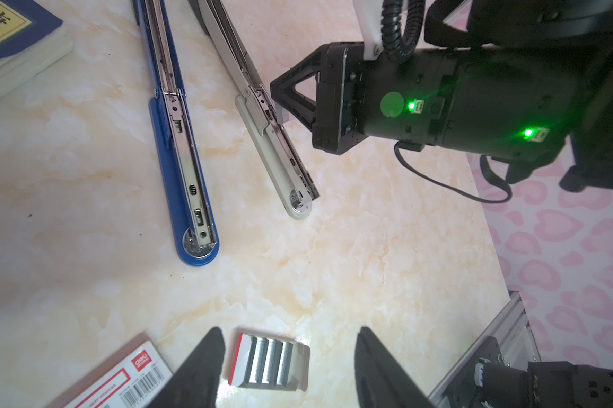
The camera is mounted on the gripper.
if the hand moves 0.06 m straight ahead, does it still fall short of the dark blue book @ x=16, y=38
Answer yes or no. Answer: Yes.
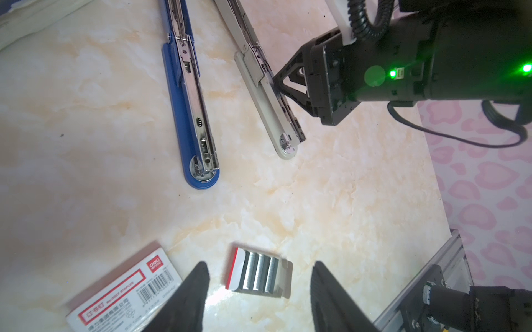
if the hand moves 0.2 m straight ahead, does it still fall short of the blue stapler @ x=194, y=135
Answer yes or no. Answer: No.
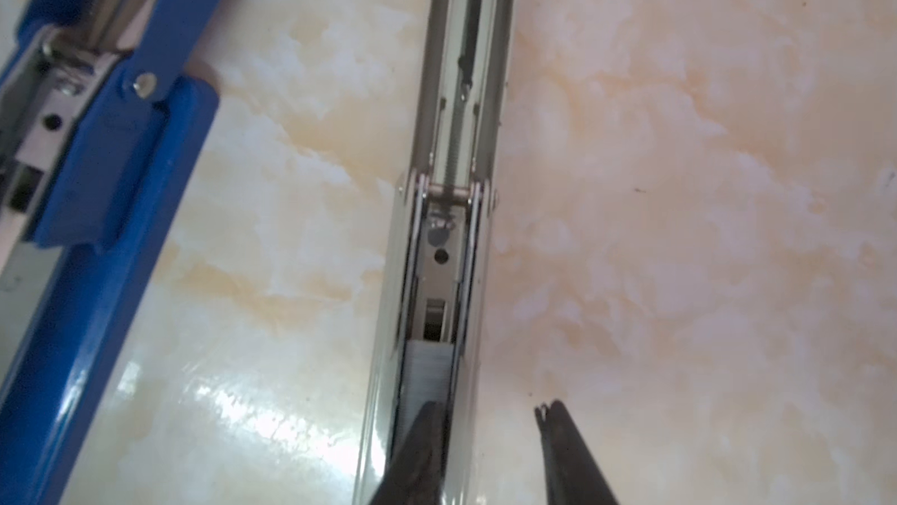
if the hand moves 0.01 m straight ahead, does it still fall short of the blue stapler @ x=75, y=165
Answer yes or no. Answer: Yes.
